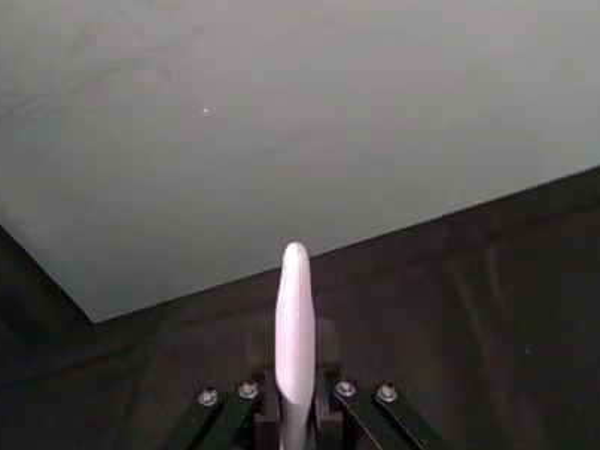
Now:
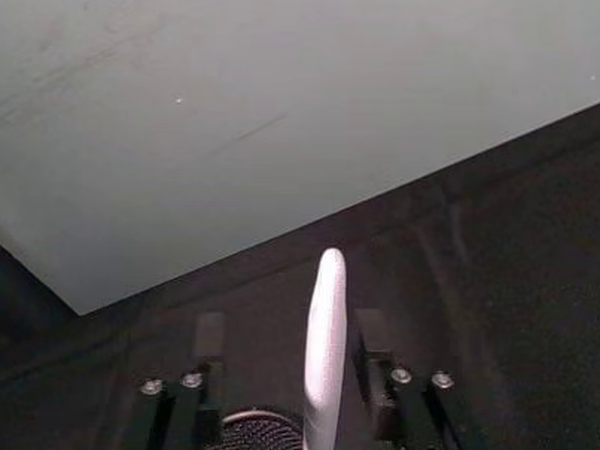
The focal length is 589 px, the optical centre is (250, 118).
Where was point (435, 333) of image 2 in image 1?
[468, 375]
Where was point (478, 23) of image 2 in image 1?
[514, 54]
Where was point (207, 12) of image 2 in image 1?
[241, 25]
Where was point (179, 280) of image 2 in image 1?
[200, 296]
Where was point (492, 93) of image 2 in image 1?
[522, 125]
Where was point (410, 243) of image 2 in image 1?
[443, 279]
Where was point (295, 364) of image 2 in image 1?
hidden
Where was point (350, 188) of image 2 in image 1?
[370, 210]
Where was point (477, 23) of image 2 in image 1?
[513, 54]
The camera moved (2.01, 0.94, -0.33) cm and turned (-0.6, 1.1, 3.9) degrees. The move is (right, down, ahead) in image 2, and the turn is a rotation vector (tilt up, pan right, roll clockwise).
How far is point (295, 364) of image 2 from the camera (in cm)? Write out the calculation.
Same point in image 1: hidden, so can't triangulate
Depth ≈ 37.3 cm
